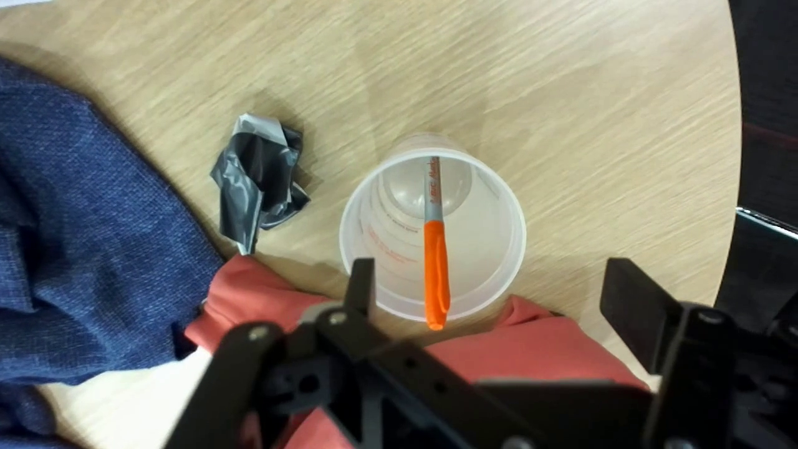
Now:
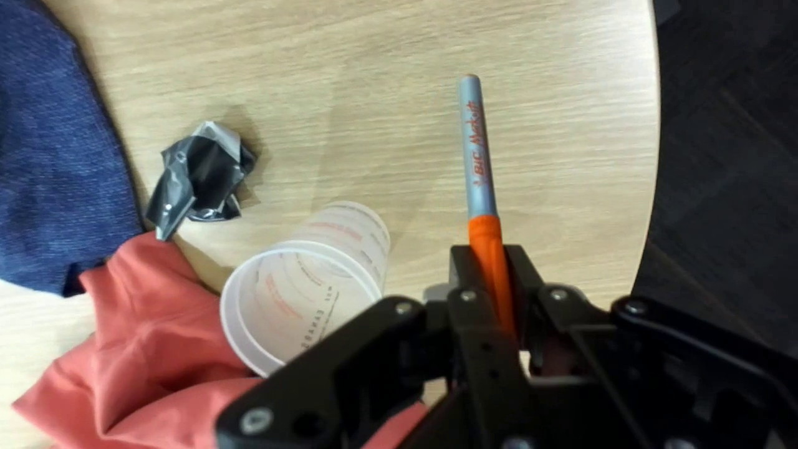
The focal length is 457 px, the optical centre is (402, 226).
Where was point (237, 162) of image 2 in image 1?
[285, 146]
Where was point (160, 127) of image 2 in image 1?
[199, 149]
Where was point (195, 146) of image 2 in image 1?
[240, 145]
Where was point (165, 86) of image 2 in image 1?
[188, 105]
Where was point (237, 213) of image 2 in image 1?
[306, 199]
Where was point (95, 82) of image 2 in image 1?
[122, 132]
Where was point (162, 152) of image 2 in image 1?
[211, 173]
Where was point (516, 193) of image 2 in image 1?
[574, 48]
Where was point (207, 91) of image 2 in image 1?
[228, 90]
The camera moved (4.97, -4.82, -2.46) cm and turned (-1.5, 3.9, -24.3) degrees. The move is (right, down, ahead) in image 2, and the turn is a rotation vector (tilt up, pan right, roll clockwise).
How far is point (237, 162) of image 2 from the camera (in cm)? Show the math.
Same point in image 1: (285, 146)
Lens distortion: small
With the camera's turn undone = (285, 146) rotated by (1.5, -3.9, 24.3) degrees = (299, 84)
Shift in y = 84 - 162 = -78 px
Pixels from centre = 84 - 226 = -142 px
Depth = (focal length · move down - pixels from centre · move ahead) / shift = (457 · (-4.82) - (-142) · (-2.46)) / (-78) = (-2202.74 - 349.32) / (-78) = -2552.06 / (-78) = 32.7 cm
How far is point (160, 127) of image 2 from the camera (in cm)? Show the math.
Same point in image 1: (199, 149)
Lens distortion: small
With the camera's turn undone = (199, 149) rotated by (1.5, -3.9, 24.3) degrees = (215, 48)
Shift in y = 48 - 127 = -79 px
Pixels from centre = 48 - 226 = -178 px
Depth = (focal length · move down - pixels from centre · move ahead) / shift = (457 · (-4.82) - (-178) · (-2.46)) / (-79) = (-2202.74 - 437.88) / (-79) = -2640.62 / (-79) = 33.4 cm
